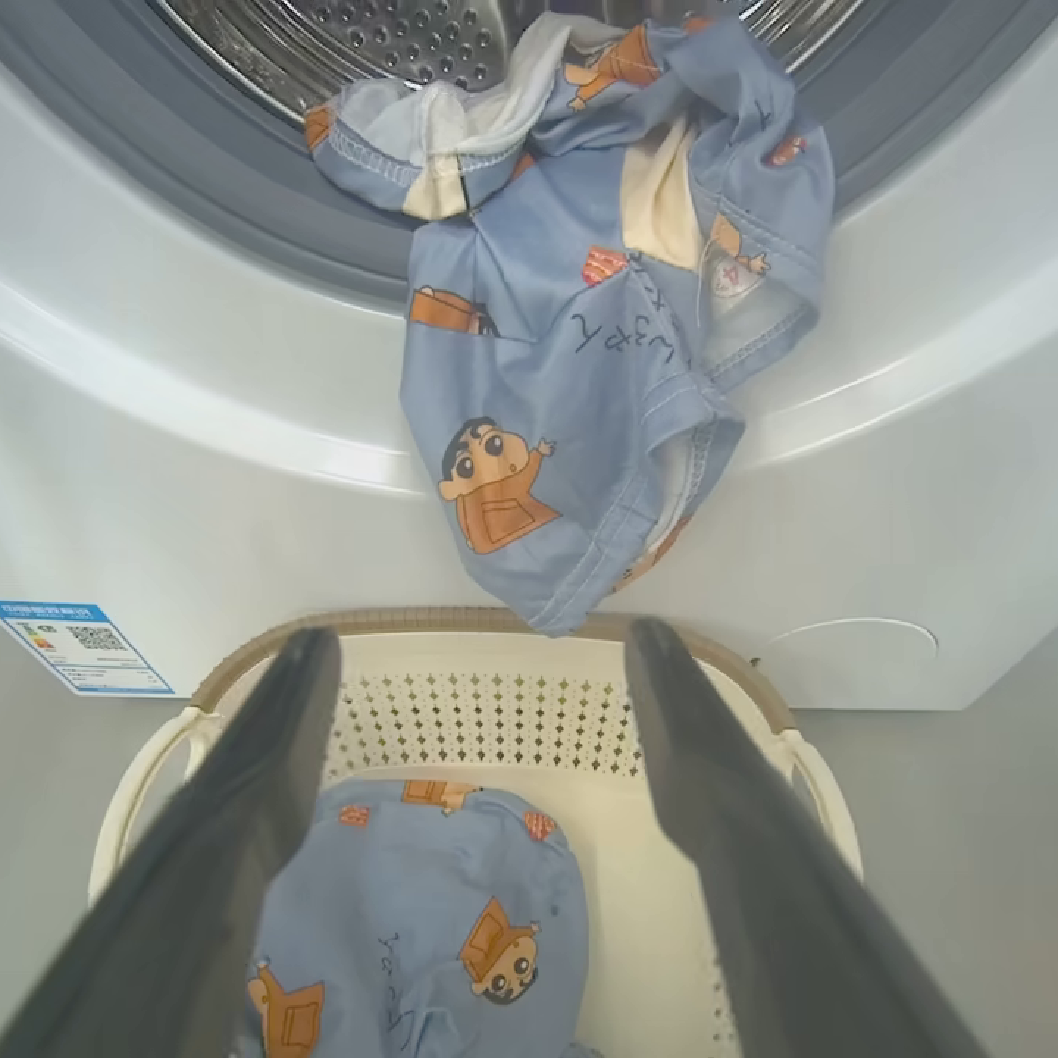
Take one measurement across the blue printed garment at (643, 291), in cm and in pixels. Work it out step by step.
Physical span ≈ 13.6 cm
Edge pixels: (403, 379), (829, 223)
Span in pixels = √((829 - 403)² + (379 - 223)²) = 454 px
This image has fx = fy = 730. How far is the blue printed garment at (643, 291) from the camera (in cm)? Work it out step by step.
Depth = focal length × physical span / span in pixels = 730 × 13.6 / 454 = 21.9 cm
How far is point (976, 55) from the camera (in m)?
0.182
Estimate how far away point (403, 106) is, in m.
0.245
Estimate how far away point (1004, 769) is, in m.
0.432
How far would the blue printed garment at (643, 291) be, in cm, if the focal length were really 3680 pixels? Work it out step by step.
Depth = focal length × physical span / span in pixels = 3680 × 13.6 / 454 = 110.2 cm
